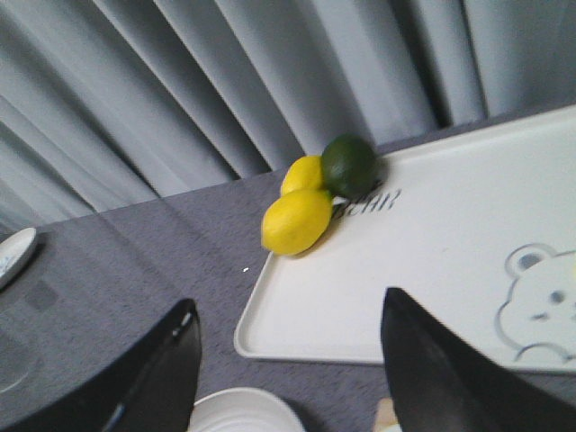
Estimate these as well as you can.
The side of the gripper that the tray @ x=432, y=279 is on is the right.
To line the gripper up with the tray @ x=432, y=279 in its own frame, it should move 12.2 centimetres right and 12.4 centimetres down.
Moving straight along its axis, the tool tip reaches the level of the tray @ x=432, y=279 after 24.1 centimetres.
